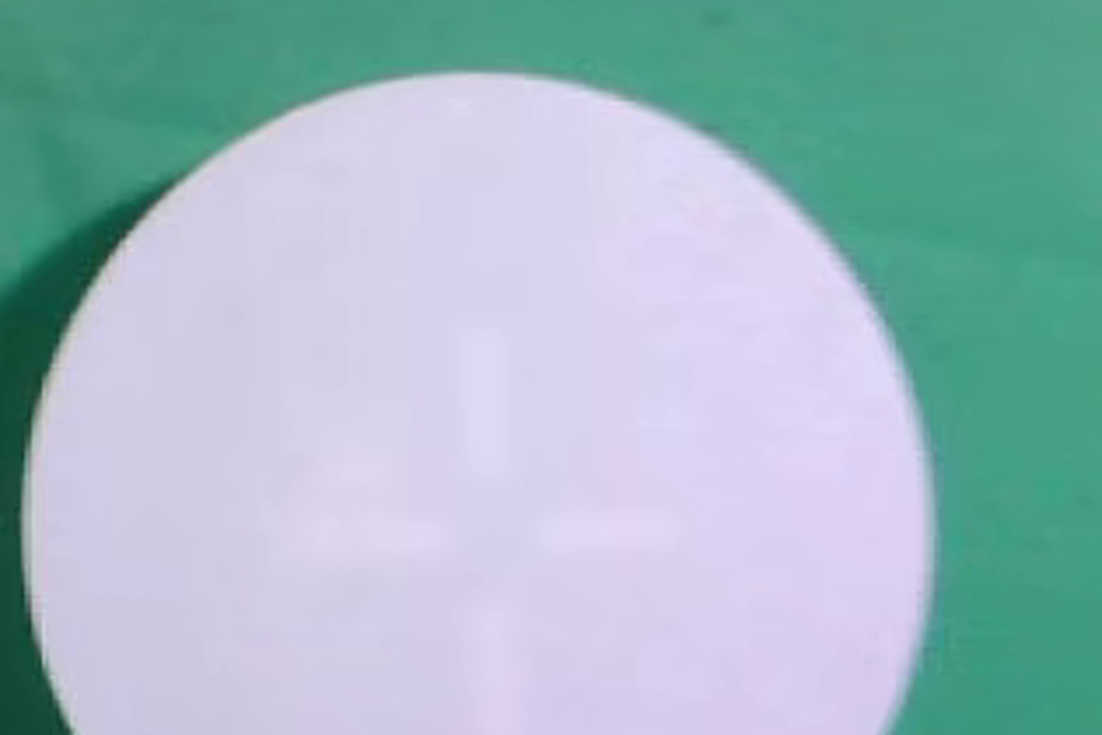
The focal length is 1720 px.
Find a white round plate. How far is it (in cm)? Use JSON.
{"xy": [477, 488], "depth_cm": 22.7}
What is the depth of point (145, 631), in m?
0.23
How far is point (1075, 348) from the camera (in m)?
0.23
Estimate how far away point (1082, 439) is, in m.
0.23
